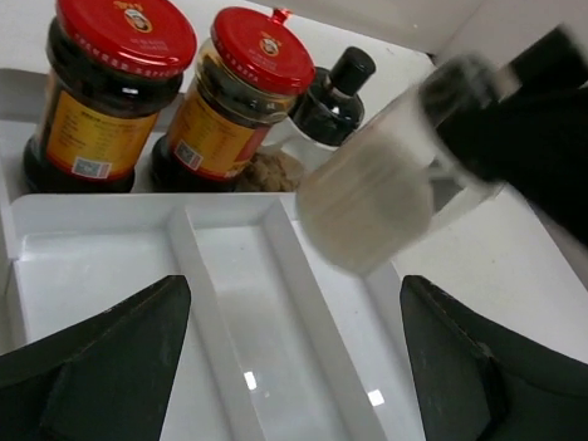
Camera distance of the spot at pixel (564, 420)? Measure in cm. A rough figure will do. 5
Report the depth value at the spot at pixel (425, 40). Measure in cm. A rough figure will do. 84
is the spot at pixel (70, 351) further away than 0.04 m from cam Yes.
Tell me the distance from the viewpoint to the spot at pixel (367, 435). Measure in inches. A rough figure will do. 12
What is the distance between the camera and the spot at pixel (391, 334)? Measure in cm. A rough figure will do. 39
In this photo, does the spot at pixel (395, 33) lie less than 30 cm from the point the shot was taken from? No.
